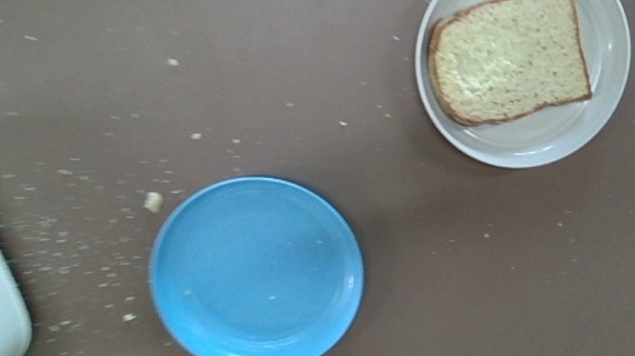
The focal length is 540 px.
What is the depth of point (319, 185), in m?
0.513
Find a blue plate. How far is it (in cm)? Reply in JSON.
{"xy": [258, 268], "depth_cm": 52.0}
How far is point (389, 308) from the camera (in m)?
0.544
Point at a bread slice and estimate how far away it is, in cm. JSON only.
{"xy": [507, 58], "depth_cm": 48.0}
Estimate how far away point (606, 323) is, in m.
0.563
